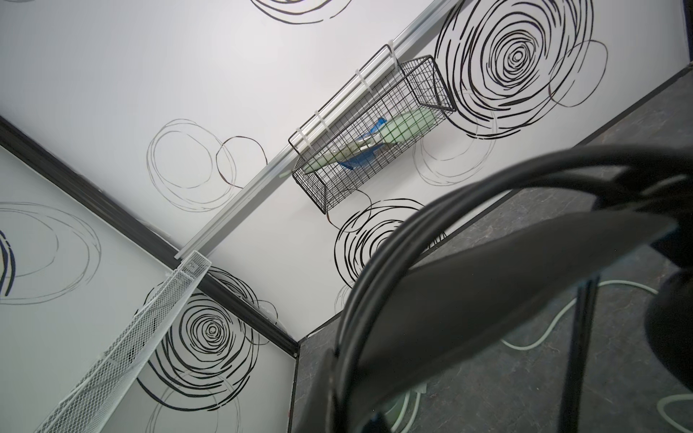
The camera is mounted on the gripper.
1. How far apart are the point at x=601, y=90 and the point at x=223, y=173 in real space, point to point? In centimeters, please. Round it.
~87 centimeters
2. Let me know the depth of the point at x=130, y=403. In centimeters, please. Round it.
I'd estimate 42 centimeters.
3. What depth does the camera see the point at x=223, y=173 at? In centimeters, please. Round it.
Somewhere near 58 centimeters.
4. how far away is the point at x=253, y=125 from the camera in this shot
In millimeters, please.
Its depth is about 533 millimeters.
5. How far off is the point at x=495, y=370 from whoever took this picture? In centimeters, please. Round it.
Maybe 37 centimeters.
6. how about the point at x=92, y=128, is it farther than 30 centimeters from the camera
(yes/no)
yes
